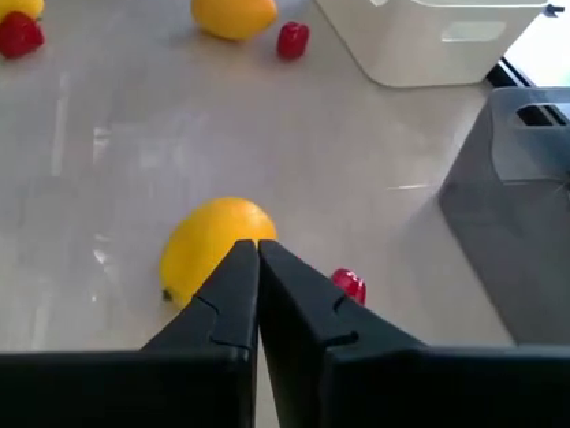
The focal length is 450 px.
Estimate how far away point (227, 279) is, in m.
0.081
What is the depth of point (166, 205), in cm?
28.0
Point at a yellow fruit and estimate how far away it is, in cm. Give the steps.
Pixel: (213, 249)
Edge pixels: (160, 279), (259, 206)
Span in pixels = sqrt((259 - 160)^2 + (279 - 206)^2) = 123 px
Actual span ≈ 6.3 cm
Distance = focal length * actual span / span in pixels = 450 * 6.3 / 123 = 23.0 cm
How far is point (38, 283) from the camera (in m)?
0.237
